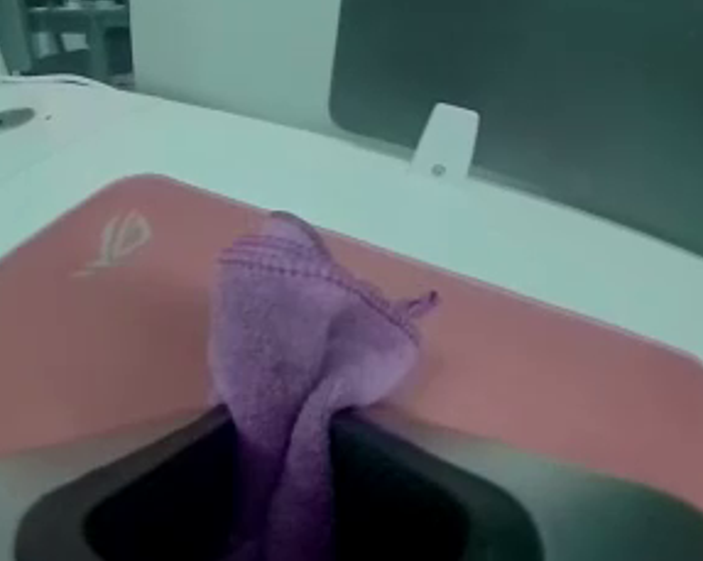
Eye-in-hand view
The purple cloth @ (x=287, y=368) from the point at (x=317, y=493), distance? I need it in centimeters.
approx. 3.7 cm

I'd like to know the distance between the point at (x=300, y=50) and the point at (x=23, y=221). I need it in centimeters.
approx. 45.7 cm

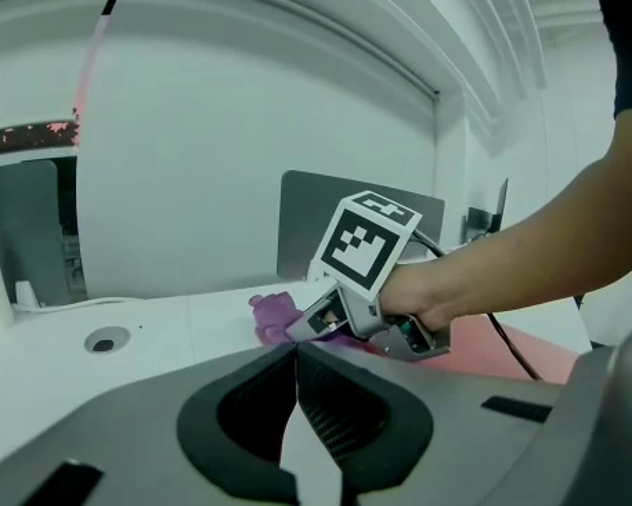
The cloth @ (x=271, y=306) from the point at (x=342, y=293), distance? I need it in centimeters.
approx. 12.5 cm

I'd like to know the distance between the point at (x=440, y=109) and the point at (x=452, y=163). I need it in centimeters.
approx. 39.1 cm

